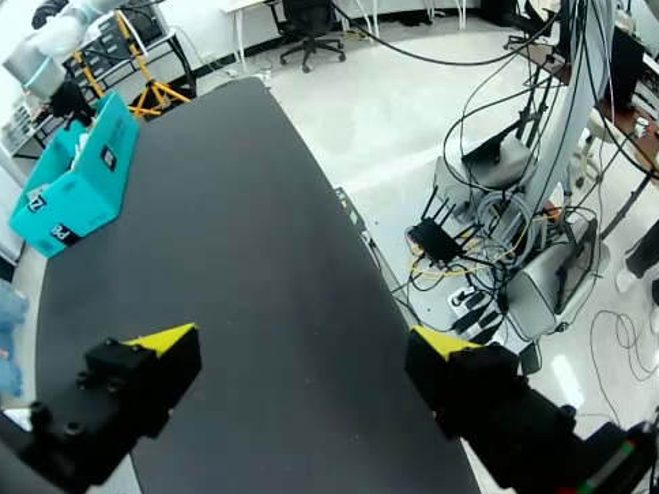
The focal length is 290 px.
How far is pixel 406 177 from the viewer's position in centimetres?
144.3

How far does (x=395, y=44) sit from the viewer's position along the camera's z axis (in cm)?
241.0

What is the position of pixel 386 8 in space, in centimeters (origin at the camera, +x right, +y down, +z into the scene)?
(83.9, -304.1, 271.4)

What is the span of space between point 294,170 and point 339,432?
1.292 feet

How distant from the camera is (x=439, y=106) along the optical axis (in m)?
1.765

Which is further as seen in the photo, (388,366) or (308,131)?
(308,131)

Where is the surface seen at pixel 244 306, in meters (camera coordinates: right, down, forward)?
(-0.108, 0.078, 0.354)

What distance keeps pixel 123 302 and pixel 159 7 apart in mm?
3190

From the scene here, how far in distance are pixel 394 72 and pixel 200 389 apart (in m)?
2.531

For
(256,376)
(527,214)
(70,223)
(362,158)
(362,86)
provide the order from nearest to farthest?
(256,376) → (70,223) → (527,214) → (362,158) → (362,86)

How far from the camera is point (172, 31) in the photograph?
1844 mm

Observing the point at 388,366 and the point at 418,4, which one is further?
the point at 418,4

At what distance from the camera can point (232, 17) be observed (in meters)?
2.222

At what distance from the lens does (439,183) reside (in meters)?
1.055

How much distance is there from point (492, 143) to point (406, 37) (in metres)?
2.590

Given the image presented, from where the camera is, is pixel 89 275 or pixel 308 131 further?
pixel 308 131

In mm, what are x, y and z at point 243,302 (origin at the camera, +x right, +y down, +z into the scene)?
(-111, 74, 357)

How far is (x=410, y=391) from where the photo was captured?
27.6cm

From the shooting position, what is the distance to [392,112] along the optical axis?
176.6 cm

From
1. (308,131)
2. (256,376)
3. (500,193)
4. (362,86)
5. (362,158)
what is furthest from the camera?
(362,86)

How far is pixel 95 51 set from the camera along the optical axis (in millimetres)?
1561

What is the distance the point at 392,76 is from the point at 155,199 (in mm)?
2204

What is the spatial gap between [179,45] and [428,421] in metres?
3.369
